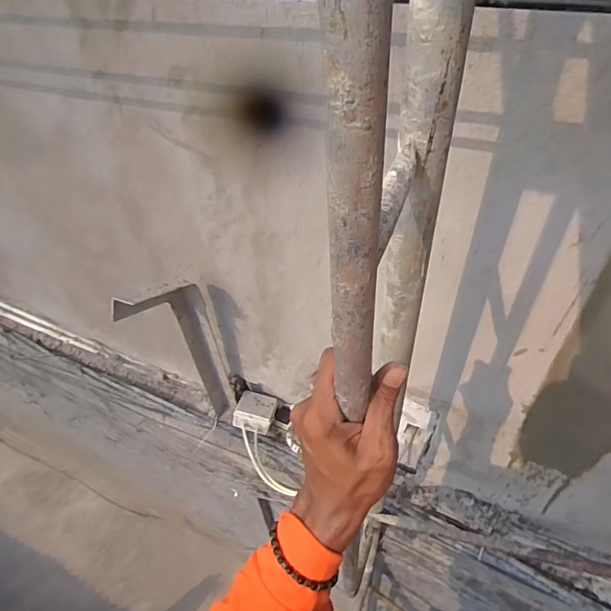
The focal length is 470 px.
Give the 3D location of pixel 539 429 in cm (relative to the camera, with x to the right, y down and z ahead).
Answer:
(45.9, 24.2, 91.5)

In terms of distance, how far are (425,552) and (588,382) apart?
0.74 meters

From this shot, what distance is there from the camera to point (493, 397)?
0.90 meters

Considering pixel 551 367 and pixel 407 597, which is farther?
pixel 407 597

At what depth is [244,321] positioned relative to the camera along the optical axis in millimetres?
1147

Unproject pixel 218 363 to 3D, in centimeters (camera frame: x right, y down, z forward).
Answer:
(-23.8, 15.8, 127.7)

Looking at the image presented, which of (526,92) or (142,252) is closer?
(526,92)

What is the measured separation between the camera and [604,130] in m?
0.49

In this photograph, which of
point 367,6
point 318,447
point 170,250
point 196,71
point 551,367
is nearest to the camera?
point 367,6

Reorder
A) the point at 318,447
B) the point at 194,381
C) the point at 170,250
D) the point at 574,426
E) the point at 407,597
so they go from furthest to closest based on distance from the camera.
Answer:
the point at 407,597
the point at 194,381
the point at 170,250
the point at 574,426
the point at 318,447

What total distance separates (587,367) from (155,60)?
81.1cm

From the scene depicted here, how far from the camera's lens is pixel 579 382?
2.523ft

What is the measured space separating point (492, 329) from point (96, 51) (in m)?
0.77

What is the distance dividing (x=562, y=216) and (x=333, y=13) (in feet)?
1.74

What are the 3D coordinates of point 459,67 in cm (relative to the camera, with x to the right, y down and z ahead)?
(10.6, -16.4, 32.1)

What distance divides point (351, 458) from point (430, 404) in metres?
0.73

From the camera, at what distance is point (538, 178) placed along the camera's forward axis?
560 mm

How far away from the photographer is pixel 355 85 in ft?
0.54

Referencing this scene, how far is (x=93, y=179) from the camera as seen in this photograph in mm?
970

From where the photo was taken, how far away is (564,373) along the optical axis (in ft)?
2.53

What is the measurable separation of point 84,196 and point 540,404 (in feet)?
3.37

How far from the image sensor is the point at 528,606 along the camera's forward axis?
3.847ft
